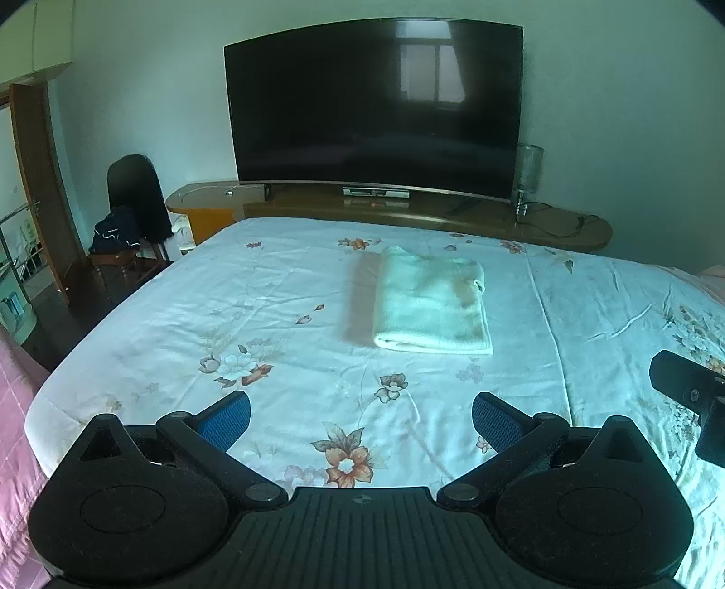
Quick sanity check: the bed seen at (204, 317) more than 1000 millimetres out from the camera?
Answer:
No
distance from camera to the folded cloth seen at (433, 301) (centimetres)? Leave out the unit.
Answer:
55.5
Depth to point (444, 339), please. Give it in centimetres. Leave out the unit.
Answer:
49.7
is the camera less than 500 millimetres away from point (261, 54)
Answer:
No
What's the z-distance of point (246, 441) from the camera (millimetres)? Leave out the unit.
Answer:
378
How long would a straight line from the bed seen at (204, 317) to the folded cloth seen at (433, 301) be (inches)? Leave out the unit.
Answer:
15.9
